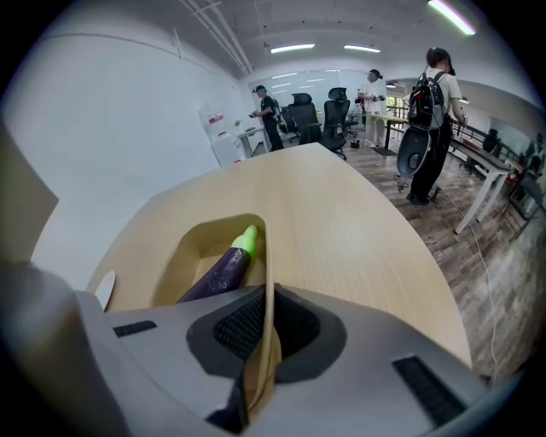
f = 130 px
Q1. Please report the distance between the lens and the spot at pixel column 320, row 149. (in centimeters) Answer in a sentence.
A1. The distance between the lens and the spot at pixel column 320, row 149 is 39.1 centimeters.

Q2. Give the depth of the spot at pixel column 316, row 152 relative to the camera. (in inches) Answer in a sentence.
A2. Seen from the camera, the spot at pixel column 316, row 152 lies at a depth of 14.9 inches.

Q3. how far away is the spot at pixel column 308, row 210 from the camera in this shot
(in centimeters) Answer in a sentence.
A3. The spot at pixel column 308, row 210 appears at a camera distance of 19.1 centimeters.

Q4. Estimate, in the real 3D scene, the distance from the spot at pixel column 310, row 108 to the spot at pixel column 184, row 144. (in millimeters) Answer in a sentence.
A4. A straight line from the spot at pixel column 310, row 108 to the spot at pixel column 184, row 144 would be 1582 millimeters long.

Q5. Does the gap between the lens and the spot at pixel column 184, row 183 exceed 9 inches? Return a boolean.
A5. True

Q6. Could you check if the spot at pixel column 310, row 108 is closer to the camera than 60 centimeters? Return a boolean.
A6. False

